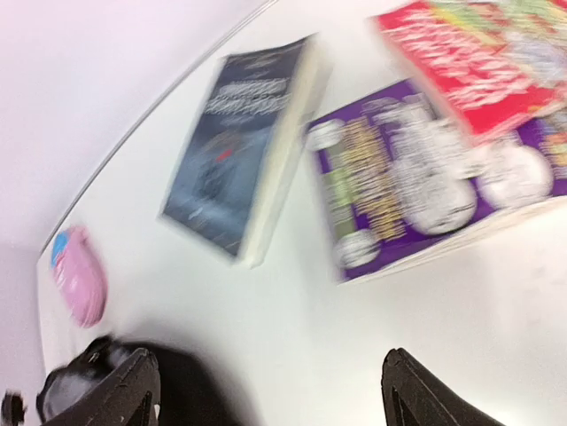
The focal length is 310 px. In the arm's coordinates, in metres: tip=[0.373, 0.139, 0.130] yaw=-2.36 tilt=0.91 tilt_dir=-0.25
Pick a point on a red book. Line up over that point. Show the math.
Red book: at (478, 62)
Spot straight below the gripper: (381, 328)
Error right in the picture ~ 0.101 m
Error up in the picture ~ 0.159 m
Picture right, in the arm's axes = (cos(yaw), sin(yaw)) = (cos(-2.36), sin(-2.36)) = (-0.710, -0.704)
Picture up, in the arm's axes = (-sin(yaw), cos(yaw)) = (0.704, -0.710)
Move = error right * picture right + error up * picture up = 0.101 * (-0.710, -0.704) + 0.159 * (0.704, -0.710) = (0.040, -0.184) m
Goal = tip + move = (0.373, 0.139) + (0.040, -0.184) = (0.413, -0.045) m
Distance to move = sqrt(0.040**2 + (-0.184)**2) = 0.188 m
Already lined up (within 0.02 m)? 0.188 >= 0.02, so no
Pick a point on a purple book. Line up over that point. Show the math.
Purple book: at (417, 178)
Spot straight below the gripper: (381, 328)
Error right in the picture ~ 0.039 m
Error up in the picture ~ 0.096 m
Picture right, in the arm's axes = (cos(yaw), sin(yaw)) = (cos(-2.36), sin(-2.36)) = (-0.710, -0.704)
Picture up, in the arm's axes = (-sin(yaw), cos(yaw)) = (0.704, -0.710)
Move = error right * picture right + error up * picture up = 0.039 * (-0.710, -0.704) + 0.096 * (0.704, -0.710) = (0.040, -0.096) m
Goal = tip + move = (0.373, 0.139) + (0.040, -0.096) = (0.413, 0.043) m
Distance to move = sqrt(0.040**2 + (-0.096)**2) = 0.104 m
Already lined up (within 0.02 m)? 0.104 >= 0.02, so no
